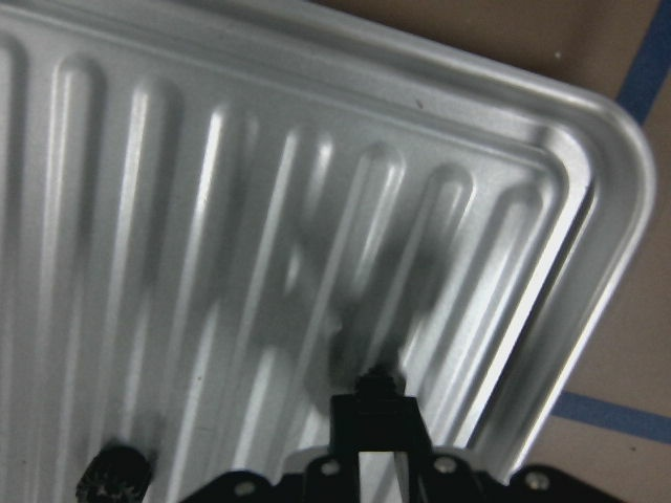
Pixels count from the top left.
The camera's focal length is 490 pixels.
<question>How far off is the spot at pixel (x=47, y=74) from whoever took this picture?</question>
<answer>126 millimetres</answer>
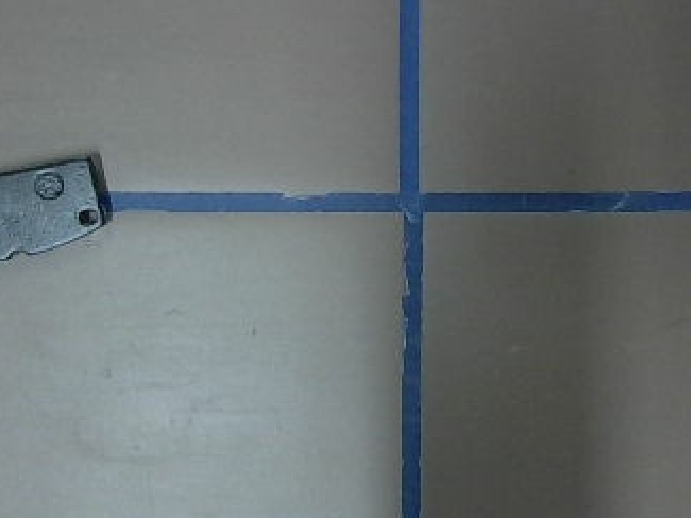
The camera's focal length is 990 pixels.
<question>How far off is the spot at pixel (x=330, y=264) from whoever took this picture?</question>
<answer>489 millimetres</answer>
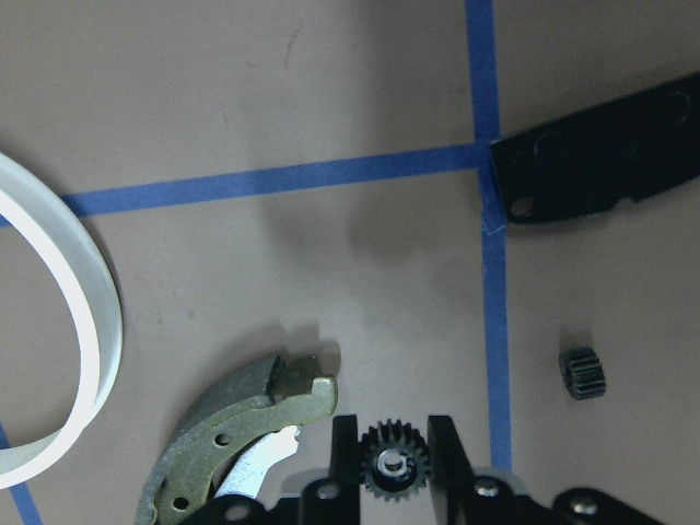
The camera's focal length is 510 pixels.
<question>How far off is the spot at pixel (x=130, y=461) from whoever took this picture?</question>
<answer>248 millimetres</answer>
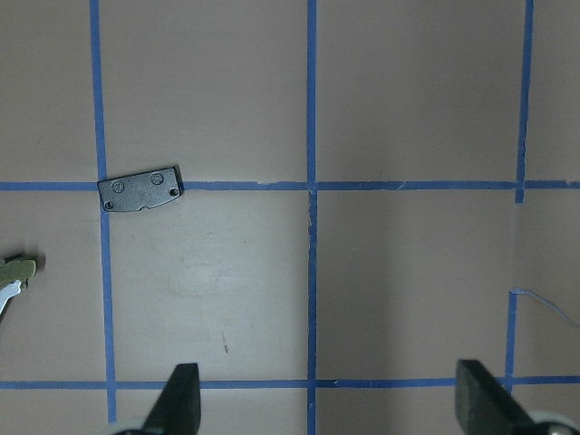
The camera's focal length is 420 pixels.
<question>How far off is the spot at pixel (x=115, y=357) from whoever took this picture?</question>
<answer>502 millimetres</answer>
